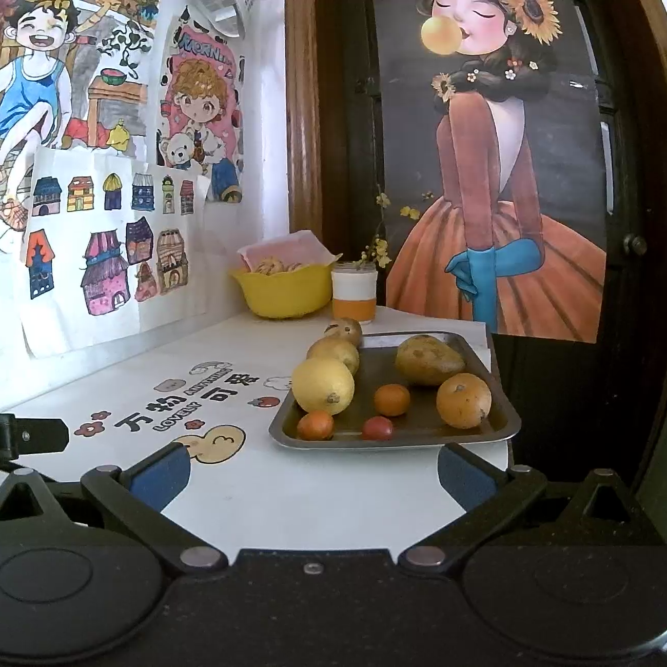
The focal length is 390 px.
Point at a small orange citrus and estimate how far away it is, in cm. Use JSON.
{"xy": [315, 425], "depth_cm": 29.5}
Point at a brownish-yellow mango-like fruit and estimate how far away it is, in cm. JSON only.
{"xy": [429, 359], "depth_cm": 36.9}
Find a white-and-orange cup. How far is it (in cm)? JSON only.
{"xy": [353, 295], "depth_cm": 65.9}
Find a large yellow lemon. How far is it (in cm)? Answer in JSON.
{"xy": [322, 385], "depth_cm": 32.8}
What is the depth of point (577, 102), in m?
0.64
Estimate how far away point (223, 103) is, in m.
0.63
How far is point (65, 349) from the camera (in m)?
0.40
